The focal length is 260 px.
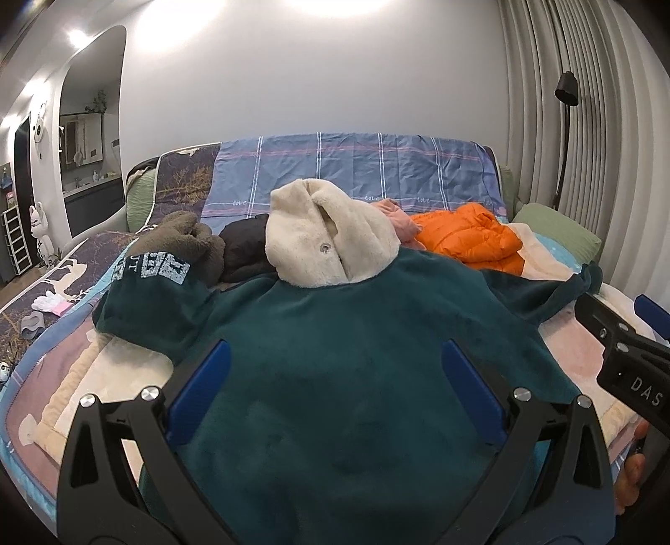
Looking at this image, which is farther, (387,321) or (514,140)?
(514,140)

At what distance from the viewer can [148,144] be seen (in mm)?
1263

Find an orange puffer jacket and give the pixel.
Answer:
(473, 239)

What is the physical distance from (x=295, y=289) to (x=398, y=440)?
0.997ft

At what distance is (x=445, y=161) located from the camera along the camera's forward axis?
119.8cm

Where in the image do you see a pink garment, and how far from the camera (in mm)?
[398,218], 529 mm

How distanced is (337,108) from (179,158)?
3.125 feet

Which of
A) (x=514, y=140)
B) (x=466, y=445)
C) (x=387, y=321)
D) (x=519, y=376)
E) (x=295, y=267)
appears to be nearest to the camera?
(x=466, y=445)

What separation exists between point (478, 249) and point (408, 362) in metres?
0.301

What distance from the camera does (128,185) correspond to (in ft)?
3.891

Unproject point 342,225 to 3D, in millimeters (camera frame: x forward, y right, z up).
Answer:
(447, 11, 73)

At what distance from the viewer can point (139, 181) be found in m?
1.182

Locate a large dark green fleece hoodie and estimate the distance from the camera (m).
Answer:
[335,336], 0.355 m

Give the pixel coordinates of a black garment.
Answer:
(245, 247)

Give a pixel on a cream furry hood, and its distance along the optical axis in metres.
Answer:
(331, 235), 0.467 metres

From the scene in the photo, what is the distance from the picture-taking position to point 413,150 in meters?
1.204

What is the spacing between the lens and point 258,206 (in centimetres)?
113.9

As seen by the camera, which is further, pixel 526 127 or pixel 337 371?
pixel 526 127

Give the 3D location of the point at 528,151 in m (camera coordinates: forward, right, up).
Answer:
(1.163, 1.219, 0.731)

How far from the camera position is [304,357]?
1.049 feet

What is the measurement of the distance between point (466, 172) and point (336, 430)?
1.368 metres

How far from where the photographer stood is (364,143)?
3.954 ft
